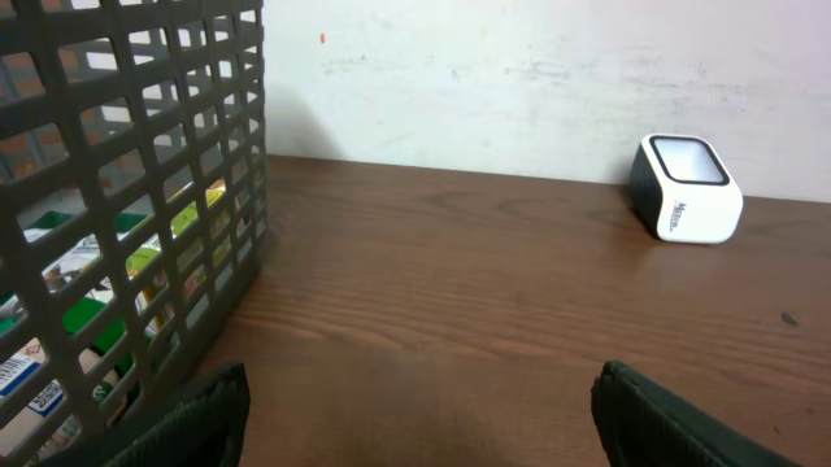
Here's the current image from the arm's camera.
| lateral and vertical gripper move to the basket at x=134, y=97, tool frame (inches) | left 5, up 2 |
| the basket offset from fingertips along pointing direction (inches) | 5 |
